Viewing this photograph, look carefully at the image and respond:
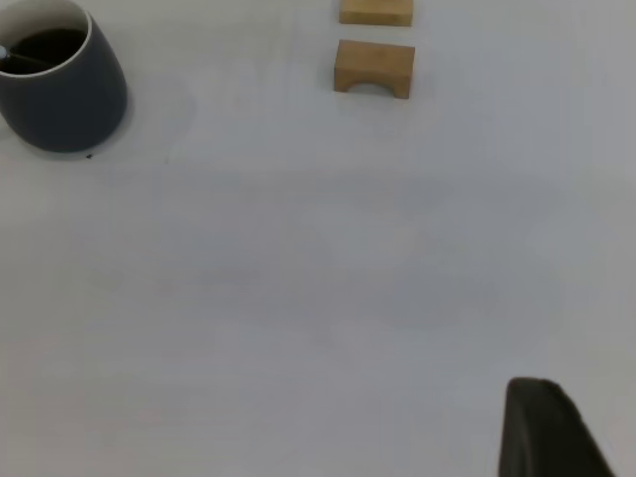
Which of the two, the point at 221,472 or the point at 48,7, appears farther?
the point at 48,7

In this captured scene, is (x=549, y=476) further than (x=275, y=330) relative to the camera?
No

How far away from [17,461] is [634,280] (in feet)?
1.353

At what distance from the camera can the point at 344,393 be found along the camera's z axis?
467mm

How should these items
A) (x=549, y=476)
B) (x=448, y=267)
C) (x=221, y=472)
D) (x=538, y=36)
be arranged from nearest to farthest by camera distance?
(x=549, y=476) → (x=221, y=472) → (x=448, y=267) → (x=538, y=36)

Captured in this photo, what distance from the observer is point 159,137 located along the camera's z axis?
554 millimetres

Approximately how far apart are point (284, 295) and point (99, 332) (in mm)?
124

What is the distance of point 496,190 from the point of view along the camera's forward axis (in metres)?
0.534

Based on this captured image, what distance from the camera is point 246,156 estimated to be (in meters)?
0.547

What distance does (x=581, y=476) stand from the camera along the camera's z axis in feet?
0.301

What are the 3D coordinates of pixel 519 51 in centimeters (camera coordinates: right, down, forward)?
(16.1, -15.0, 59.2)

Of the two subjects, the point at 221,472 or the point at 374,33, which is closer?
the point at 221,472

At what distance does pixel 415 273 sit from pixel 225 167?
0.161 m

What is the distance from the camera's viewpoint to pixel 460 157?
54.7cm

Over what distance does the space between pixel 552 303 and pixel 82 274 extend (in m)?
0.318

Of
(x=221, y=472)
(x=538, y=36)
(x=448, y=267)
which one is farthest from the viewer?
(x=538, y=36)

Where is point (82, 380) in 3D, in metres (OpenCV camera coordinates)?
(-0.150, 0.091, 0.470)

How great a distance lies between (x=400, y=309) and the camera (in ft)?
1.616

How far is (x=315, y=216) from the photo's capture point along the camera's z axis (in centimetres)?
52.4

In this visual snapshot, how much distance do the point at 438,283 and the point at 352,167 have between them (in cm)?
10.9

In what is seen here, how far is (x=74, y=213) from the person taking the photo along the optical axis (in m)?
0.525

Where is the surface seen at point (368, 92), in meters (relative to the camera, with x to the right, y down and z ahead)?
(0.040, -0.114, 0.574)

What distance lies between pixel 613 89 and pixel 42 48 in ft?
1.417
